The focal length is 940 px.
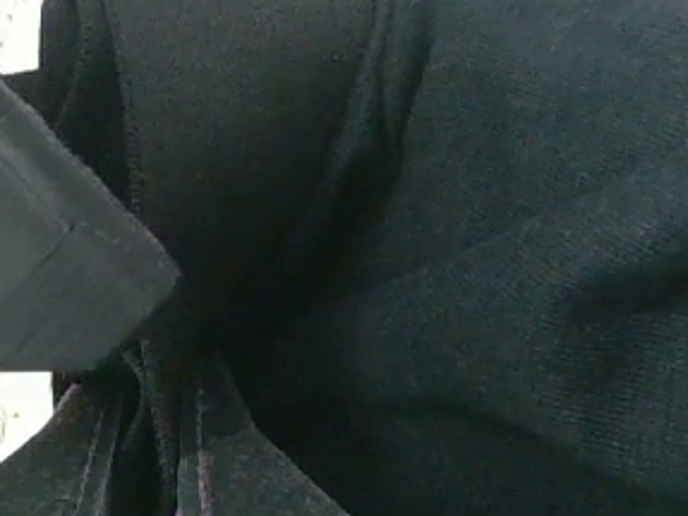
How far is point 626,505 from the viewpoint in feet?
0.361

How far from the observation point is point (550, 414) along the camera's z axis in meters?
0.110

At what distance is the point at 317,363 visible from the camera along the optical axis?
135 millimetres

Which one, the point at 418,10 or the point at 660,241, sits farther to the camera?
the point at 418,10

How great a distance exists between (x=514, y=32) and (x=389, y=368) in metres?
0.045

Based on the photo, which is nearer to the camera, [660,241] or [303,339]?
[660,241]

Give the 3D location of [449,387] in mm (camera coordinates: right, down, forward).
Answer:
(13, 16, 120)

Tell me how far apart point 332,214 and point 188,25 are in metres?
0.032

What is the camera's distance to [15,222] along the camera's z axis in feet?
0.265

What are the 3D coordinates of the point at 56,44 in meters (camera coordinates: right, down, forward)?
(-0.038, -0.028, 0.120)

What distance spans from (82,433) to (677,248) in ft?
0.215

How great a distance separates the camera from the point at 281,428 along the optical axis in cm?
14.1

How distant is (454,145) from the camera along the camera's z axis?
121mm

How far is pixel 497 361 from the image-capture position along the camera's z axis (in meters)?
0.114

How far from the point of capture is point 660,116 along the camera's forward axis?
0.102 m

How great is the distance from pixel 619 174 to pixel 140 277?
5.2 cm

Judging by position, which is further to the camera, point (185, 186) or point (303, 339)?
point (303, 339)

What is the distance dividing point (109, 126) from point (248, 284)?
3.0cm

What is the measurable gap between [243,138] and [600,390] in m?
0.051

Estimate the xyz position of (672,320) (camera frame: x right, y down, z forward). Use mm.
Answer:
(33, 6, 102)

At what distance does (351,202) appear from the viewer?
13.0 centimetres
